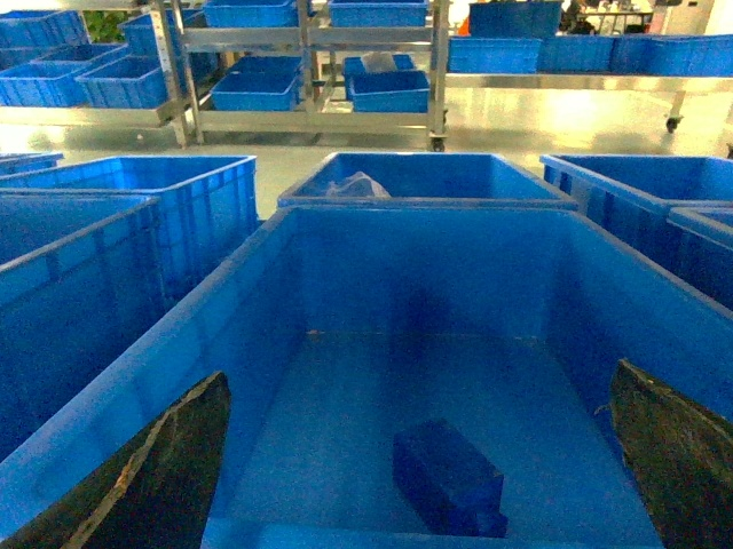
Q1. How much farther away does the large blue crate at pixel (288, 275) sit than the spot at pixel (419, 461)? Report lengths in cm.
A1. 17 cm

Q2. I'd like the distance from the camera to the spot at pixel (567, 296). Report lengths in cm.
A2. 47 cm

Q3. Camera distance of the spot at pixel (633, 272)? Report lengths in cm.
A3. 35 cm

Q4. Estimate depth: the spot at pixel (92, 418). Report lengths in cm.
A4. 18 cm

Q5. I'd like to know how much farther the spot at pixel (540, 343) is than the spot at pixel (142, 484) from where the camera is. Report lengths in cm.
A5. 46 cm

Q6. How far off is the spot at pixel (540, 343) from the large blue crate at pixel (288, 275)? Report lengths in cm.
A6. 29 cm

